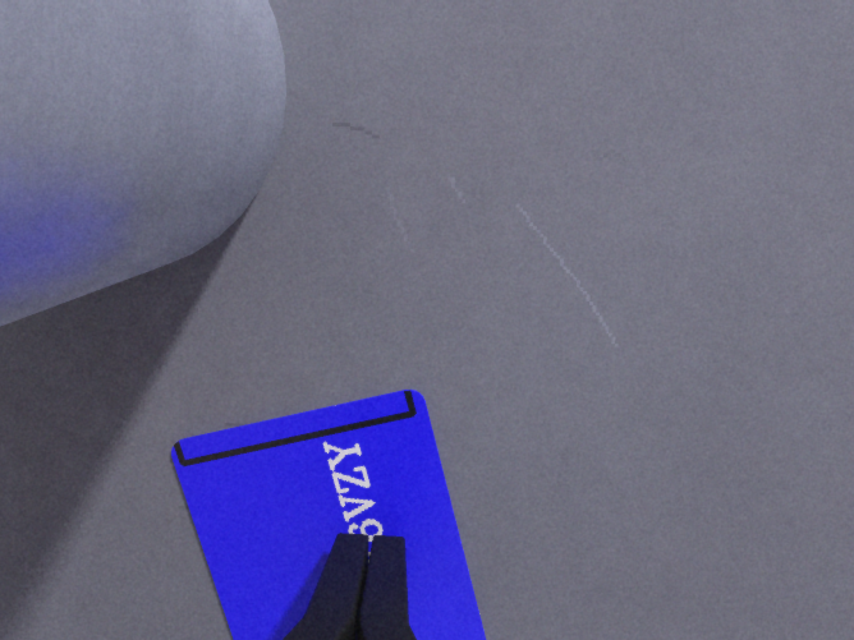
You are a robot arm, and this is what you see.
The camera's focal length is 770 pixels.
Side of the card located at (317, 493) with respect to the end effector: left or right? Left
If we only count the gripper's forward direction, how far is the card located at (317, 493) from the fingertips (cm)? 0.5 cm
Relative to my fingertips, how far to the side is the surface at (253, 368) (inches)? Left 0.9 in
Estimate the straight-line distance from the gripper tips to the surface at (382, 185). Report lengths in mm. 78 mm
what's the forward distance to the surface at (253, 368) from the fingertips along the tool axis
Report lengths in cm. 0.7 cm
